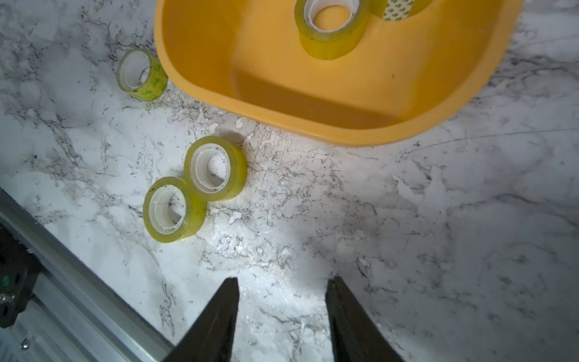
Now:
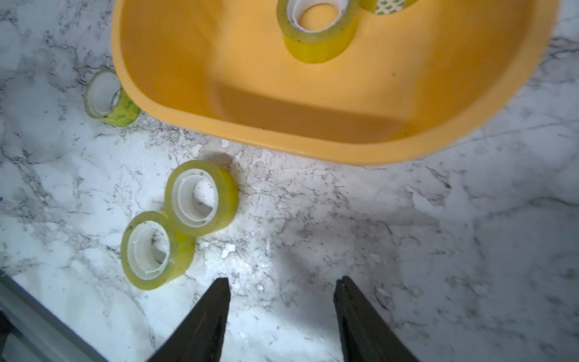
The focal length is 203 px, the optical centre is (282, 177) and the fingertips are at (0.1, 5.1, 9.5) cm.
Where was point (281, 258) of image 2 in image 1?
[280, 227]
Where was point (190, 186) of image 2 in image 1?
[206, 159]
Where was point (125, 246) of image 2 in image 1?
[147, 204]
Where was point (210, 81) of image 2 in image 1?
[230, 67]
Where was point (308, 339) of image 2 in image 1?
[297, 296]
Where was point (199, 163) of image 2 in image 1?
[215, 139]
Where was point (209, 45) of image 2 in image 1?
[233, 35]
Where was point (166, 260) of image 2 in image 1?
[181, 220]
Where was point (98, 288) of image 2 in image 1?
[119, 240]
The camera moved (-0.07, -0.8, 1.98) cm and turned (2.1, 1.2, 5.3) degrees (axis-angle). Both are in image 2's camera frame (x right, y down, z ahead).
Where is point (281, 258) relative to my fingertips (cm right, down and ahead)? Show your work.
In image 1: (280, 227)
Lens distortion: small, but non-square pixels can throw off triangulation
Depth ≈ 13.2 cm
Right of the camera ≈ -0.1 cm
Down from the camera ≈ 4.9 cm
From the fingertips = (right, down, depth) - fingertips = (-0.1, 4.9, 13.2) - (0.1, 5.1, 9.5) = (-0.2, -0.2, 3.7) cm
Would the fingertips close on that exact spot? no
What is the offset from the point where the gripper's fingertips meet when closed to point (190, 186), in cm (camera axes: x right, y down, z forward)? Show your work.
In image 1: (206, 159)
Lens distortion: small, but non-square pixels can throw off triangulation
Depth ≈ 14.7 cm
Right of the camera = (x - centre x) · depth / focal length = (190 - 282) · 14.7 / 203 = -6.7 cm
Down from the camera = (y - centre y) · depth / focal length = (186 - 177) · 14.7 / 203 = 0.7 cm
From the fingertips = (right, down, depth) - fingertips = (-6.7, 0.7, 14.7) - (0.1, 5.1, 9.5) = (-6.8, -4.4, 5.2) cm
Would the fingertips close on that exact spot? no
